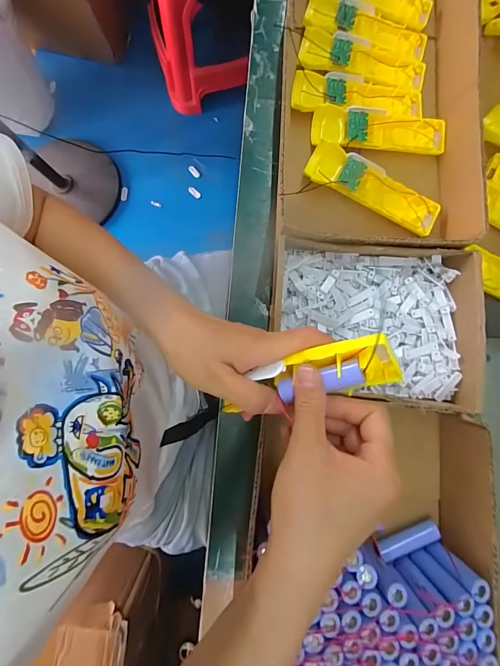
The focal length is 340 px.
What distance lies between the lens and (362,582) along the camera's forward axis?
355 millimetres

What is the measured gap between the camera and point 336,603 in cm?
35.2

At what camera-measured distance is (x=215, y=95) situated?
1118 mm

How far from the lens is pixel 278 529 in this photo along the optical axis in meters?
0.228

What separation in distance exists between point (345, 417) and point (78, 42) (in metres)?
1.562

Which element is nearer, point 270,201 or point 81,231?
point 81,231

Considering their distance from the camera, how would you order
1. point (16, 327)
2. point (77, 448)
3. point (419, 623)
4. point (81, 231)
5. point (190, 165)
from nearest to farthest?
1. point (16, 327)
2. point (77, 448)
3. point (81, 231)
4. point (419, 623)
5. point (190, 165)

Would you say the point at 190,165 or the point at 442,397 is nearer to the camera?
the point at 442,397

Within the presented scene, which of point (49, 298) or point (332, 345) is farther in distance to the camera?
point (332, 345)

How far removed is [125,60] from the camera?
3.717 feet

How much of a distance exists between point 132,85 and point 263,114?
3.683ft

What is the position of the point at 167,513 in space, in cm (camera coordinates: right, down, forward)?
(-12.0, 24.7, 55.7)

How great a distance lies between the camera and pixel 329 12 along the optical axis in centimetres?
36.4

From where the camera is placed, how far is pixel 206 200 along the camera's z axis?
117.6 centimetres

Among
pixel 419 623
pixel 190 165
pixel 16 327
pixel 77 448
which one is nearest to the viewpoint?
pixel 16 327

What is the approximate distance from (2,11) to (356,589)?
4.938 feet

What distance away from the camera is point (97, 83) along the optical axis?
118.6 centimetres

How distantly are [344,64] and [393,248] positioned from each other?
0.837 ft

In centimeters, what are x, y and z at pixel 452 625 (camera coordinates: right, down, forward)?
(17.8, 24.5, 35.1)

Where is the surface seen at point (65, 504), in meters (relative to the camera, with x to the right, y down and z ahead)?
(-0.111, 0.096, 0.229)

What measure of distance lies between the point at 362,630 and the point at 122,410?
289mm

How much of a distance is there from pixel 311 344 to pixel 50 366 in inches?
7.21

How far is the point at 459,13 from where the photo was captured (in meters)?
0.365
